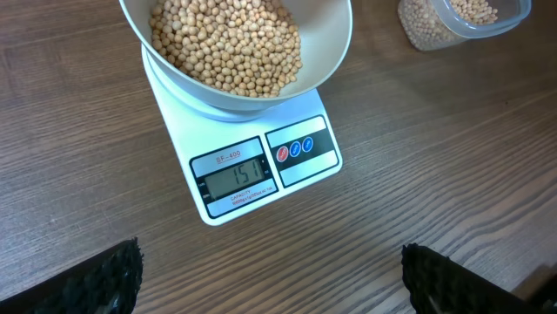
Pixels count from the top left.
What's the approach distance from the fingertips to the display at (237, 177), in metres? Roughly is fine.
0.15 m.
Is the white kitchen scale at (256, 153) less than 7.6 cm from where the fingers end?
No.
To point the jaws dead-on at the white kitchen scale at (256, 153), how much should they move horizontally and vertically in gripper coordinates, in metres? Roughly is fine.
Left: 0.02 m, down: 0.04 m.
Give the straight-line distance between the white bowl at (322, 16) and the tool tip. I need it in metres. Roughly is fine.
0.22 m.
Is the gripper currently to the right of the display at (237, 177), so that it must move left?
Yes.
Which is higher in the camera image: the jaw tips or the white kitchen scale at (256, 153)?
The white kitchen scale at (256, 153).
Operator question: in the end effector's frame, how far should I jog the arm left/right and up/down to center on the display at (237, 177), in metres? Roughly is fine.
Left: 0.04 m, down: 0.06 m.
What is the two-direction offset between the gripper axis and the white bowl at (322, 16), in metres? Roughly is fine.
Right: 0.04 m, up: 0.08 m.
